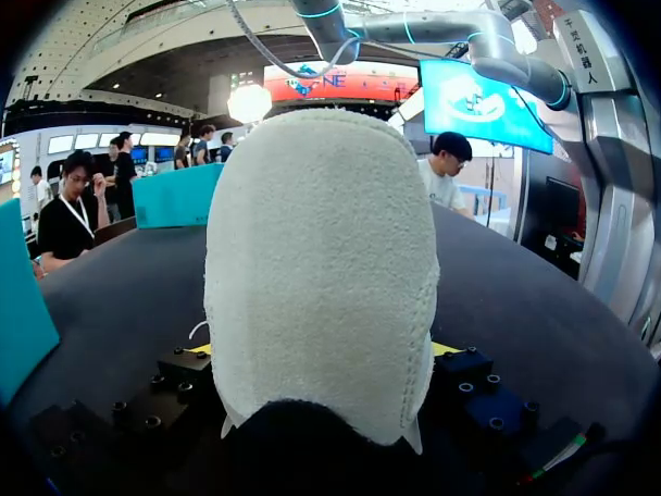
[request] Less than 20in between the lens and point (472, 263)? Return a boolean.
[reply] true
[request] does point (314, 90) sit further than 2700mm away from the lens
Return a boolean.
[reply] true
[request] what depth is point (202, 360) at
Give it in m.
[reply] 0.067m from the camera.
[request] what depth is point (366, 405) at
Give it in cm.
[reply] It's 4.6cm away.
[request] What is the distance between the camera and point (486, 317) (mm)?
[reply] Depth: 166mm.
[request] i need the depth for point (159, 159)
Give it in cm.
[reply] Depth: 475.0cm.
